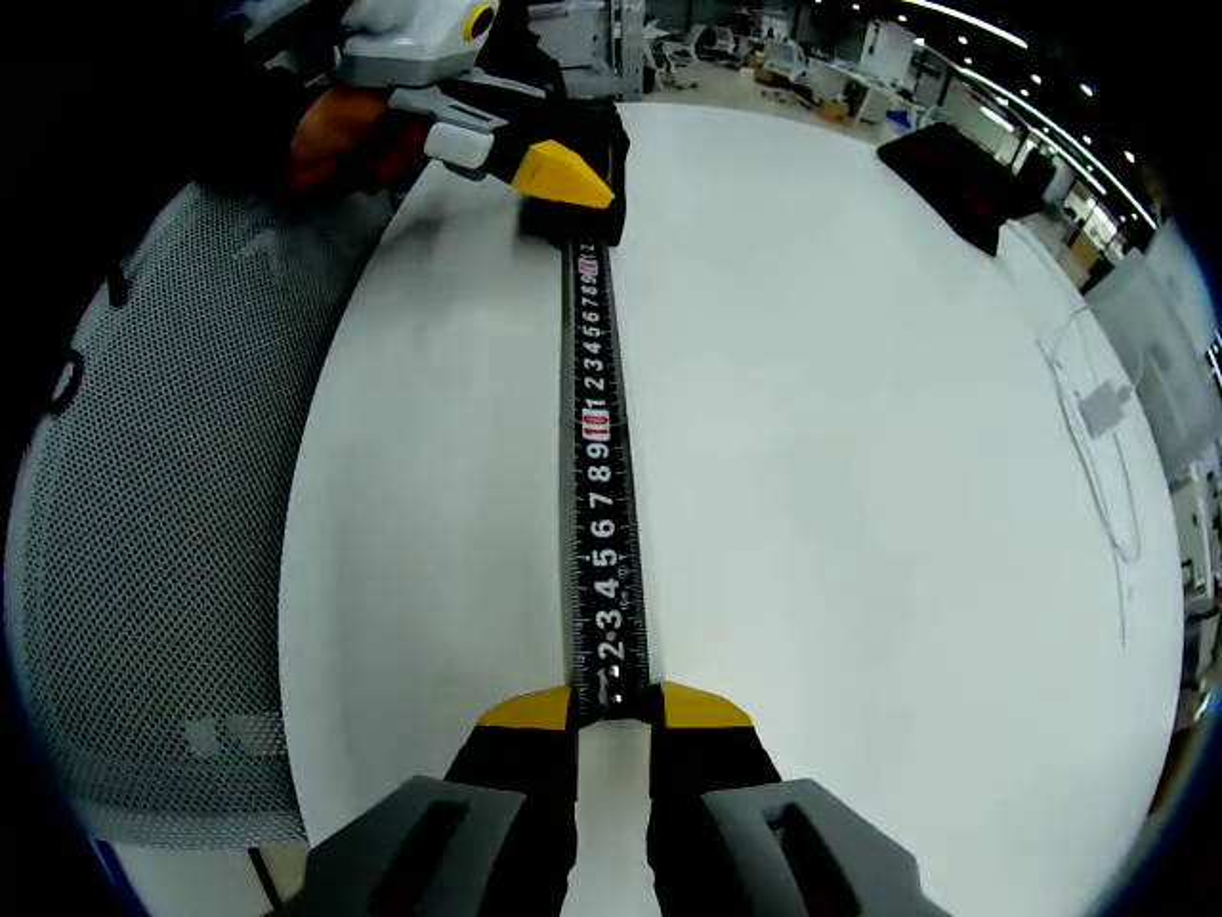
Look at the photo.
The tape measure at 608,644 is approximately 2.1 cm in width.
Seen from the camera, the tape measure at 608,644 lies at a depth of 11.2 cm.
